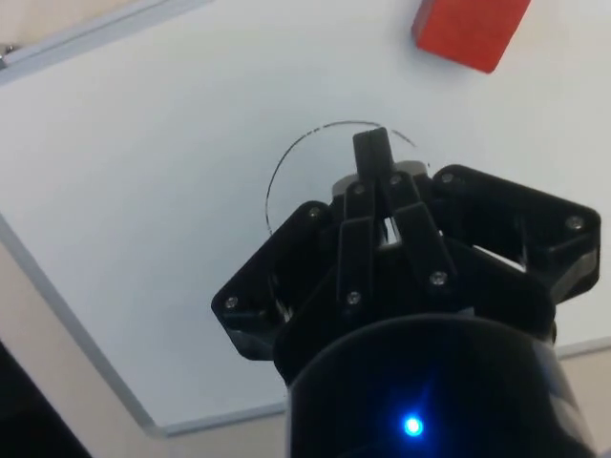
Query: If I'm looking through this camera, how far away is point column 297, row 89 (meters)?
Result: The depth is 0.402 meters.
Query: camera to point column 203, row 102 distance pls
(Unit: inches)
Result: Close to 16.3 inches.
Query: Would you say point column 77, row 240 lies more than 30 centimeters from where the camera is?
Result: yes
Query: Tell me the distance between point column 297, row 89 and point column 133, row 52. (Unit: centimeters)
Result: Looks like 11.5 centimeters.
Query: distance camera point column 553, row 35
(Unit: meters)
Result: Looks like 0.367 meters.
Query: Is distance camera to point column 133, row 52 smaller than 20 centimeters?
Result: no
